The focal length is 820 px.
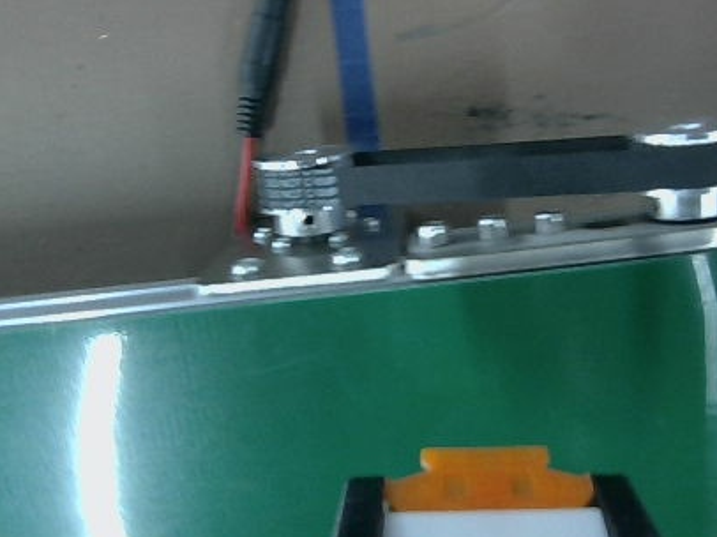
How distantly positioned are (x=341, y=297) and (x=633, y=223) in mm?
90

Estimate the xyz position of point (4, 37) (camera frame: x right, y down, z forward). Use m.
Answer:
(-0.125, -0.082, 0.297)

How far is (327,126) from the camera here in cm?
30.0

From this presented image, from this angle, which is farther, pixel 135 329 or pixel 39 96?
pixel 39 96

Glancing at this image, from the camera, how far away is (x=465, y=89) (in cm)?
29.5

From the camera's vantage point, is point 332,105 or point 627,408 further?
point 332,105

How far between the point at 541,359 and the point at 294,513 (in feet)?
0.284

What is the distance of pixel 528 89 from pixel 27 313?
0.599ft

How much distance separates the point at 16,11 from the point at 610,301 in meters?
0.226

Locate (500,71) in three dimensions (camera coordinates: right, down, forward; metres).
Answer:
(0.052, -0.072, 0.293)

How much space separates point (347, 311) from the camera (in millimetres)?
238

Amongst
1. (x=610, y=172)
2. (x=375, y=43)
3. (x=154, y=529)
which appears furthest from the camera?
(x=375, y=43)

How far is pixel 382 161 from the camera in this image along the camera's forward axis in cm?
24.1

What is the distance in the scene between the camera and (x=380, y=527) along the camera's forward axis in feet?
0.457

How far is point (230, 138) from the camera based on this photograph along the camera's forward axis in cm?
30.3

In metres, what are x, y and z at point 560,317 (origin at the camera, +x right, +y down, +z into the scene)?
(0.059, 0.014, 0.237)

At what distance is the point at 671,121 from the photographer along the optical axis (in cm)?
29.5

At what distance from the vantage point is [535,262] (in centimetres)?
23.4

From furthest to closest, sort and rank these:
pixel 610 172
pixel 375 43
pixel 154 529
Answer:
pixel 375 43 → pixel 154 529 → pixel 610 172

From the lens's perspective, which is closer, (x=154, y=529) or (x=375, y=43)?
(x=154, y=529)

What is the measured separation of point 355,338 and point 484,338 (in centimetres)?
3.8

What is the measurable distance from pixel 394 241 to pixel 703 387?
10.5cm

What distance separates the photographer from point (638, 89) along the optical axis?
0.292m
